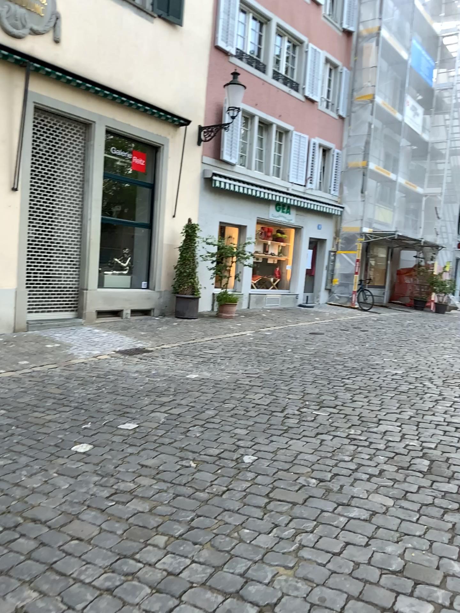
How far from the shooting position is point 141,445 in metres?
3.79

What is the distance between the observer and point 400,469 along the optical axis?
10.9 ft

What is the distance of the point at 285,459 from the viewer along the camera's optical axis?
11.5 feet

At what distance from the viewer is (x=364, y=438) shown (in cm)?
393

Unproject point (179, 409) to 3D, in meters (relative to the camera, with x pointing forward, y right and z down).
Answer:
(4.72, -0.47, 0.97)

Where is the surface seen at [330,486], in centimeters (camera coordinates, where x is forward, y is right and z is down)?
(307, 60, 109)

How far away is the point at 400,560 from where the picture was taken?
7.62 ft

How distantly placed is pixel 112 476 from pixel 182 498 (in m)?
0.56

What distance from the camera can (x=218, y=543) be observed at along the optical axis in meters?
2.45

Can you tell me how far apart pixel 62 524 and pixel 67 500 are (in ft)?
0.90

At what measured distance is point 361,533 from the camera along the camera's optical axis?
99.7 inches

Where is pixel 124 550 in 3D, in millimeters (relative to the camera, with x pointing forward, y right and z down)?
(2396, -499, 1154)

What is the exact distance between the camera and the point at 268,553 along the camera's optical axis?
236 centimetres

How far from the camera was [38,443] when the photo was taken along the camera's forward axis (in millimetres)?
3854
